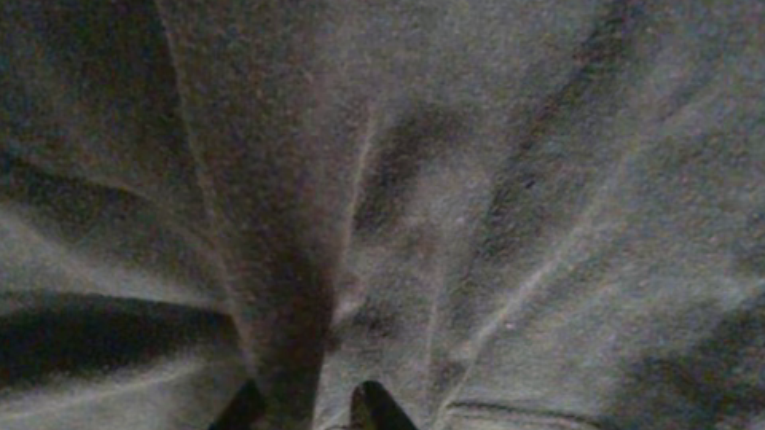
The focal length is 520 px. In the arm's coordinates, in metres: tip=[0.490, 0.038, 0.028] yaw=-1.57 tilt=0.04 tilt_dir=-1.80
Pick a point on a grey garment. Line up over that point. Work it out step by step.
Grey garment: at (576, 220)
Spot straight below the gripper: (306, 313)
Gap right in the picture ≈ 0.059 m
Gap up in the picture ≈ 0.023 m
Picture right, in the arm's axes = (cos(yaw), sin(yaw)) = (cos(-1.57), sin(-1.57)) = (0.001, -1.000)
Picture up, in the arm's axes = (-sin(yaw), cos(yaw)) = (1.000, 0.001)
Move = gap right × picture right + gap up × picture up = 0.059 × (0.001, -1.000) + 0.023 × (1.000, 0.001) = (0.023, -0.059) m
Goal = tip + move = (0.490, 0.038) + (0.023, -0.059) = (0.513, -0.021) m
Length of the move = √(0.023² + (-0.059)²) = 0.063 m
Lined up already (within 0.02 m)? 0.063 ≥ 0.02, so no
